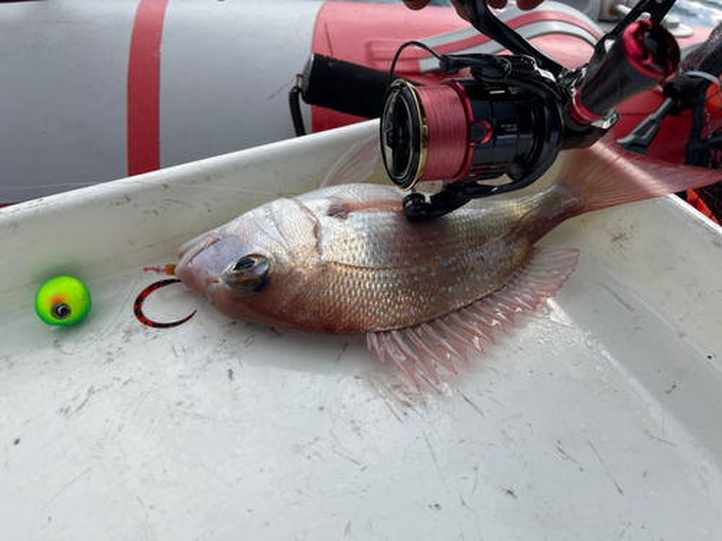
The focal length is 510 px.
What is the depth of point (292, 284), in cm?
24.0
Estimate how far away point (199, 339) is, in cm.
25.1
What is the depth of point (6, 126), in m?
0.337
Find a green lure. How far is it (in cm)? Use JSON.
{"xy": [62, 300], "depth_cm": 24.3}
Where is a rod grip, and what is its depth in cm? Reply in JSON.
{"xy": [344, 85], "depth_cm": 31.7}
